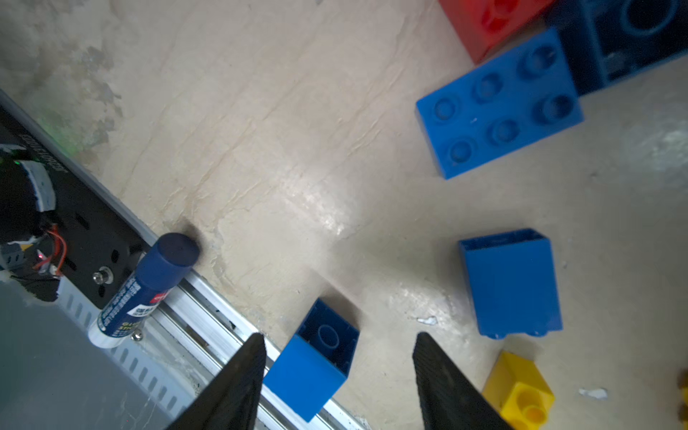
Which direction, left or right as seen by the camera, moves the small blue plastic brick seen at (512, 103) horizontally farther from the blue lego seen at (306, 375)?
right
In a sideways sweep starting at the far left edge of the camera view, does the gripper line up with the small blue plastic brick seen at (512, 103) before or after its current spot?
after
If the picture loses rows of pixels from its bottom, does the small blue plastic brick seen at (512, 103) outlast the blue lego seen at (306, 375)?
yes
